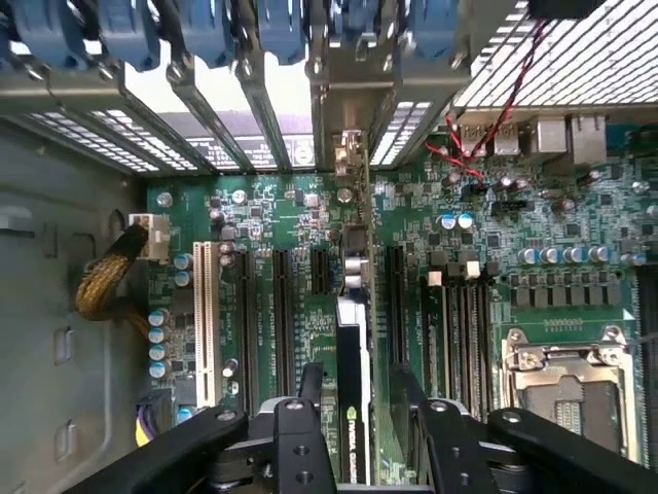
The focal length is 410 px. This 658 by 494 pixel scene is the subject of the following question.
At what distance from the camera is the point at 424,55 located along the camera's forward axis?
11.3 cm

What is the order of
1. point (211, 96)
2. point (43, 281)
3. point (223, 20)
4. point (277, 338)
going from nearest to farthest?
point (223, 20) → point (211, 96) → point (43, 281) → point (277, 338)

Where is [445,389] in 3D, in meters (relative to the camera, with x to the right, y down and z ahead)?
(0.064, 0.076, 0.222)

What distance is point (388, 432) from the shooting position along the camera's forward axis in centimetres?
21.9

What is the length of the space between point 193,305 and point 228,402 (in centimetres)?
5.6

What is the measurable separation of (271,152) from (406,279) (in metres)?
0.098

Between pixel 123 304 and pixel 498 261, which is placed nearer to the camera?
pixel 123 304

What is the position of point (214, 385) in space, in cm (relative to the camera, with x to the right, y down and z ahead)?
(-6.0, 6.9, 20.9)

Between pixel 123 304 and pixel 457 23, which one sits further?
pixel 123 304

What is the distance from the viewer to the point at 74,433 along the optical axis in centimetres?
16.7

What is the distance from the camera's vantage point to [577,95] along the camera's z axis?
0.179m

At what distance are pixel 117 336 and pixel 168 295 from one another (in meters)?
0.032

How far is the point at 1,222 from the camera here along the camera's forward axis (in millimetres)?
133

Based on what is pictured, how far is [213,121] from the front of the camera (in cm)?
14.9

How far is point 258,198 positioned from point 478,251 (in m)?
0.125

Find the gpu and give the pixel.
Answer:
[351, 412]

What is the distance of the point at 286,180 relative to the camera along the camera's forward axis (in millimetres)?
225

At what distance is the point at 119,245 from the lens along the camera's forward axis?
6.40 inches

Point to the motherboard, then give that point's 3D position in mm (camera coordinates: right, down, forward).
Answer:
(257, 216), at (-40, -19, 223)
